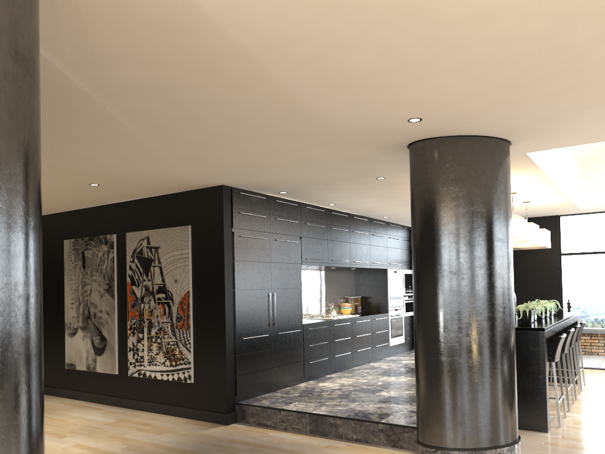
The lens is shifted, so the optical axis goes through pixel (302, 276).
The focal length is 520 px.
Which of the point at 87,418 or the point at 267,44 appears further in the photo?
the point at 87,418

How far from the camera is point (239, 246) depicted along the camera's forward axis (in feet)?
20.2

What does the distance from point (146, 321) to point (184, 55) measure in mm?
4514

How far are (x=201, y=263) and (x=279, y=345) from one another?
4.92 ft

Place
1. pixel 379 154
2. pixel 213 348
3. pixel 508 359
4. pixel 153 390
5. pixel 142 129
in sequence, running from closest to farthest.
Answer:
pixel 142 129 → pixel 508 359 → pixel 379 154 → pixel 213 348 → pixel 153 390

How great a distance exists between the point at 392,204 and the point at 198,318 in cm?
336

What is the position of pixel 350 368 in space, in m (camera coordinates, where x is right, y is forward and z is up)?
(0.76, 8.35, -1.46)

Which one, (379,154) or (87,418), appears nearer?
(379,154)

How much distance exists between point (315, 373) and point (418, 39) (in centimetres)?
554

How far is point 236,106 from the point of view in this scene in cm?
343

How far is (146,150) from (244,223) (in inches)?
77.0

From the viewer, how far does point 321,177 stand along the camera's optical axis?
18.7 ft

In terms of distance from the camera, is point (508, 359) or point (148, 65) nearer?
point (148, 65)

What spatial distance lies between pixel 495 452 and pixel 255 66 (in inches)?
134

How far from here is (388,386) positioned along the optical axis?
6.79 m

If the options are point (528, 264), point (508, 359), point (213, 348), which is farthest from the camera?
point (528, 264)

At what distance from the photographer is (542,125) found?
13.1 ft

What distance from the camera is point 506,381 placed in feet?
14.0

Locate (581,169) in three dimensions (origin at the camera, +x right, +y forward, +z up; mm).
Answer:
(4661, 8708, 1796)

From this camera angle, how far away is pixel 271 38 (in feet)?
8.22

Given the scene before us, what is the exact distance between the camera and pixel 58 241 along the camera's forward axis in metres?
7.76

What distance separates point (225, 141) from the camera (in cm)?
423

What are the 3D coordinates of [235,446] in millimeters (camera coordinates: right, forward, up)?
(-658, 5116, -1657)
